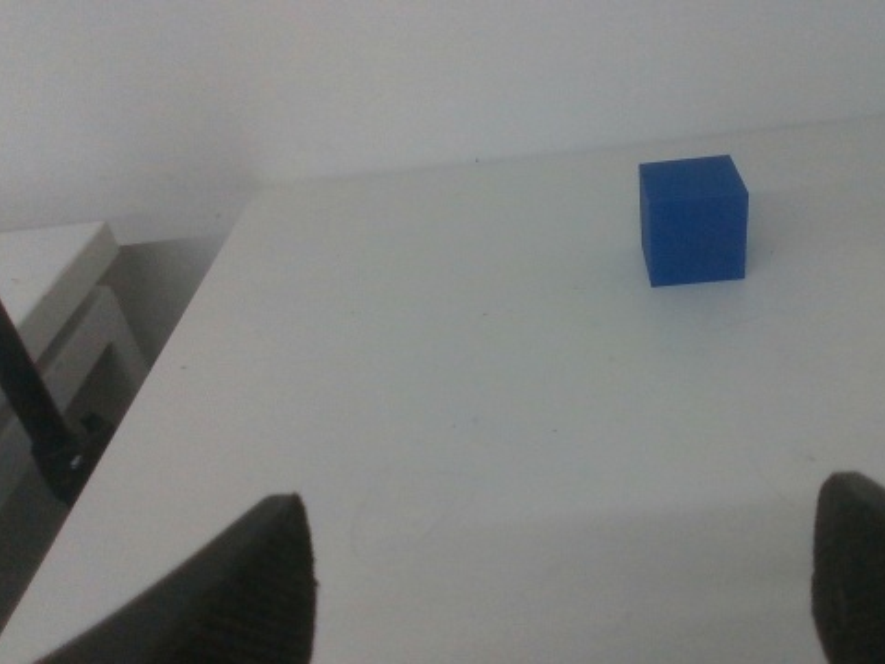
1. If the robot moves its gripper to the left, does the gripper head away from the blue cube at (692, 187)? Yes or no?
Yes
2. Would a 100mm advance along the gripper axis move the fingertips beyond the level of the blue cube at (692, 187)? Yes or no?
No
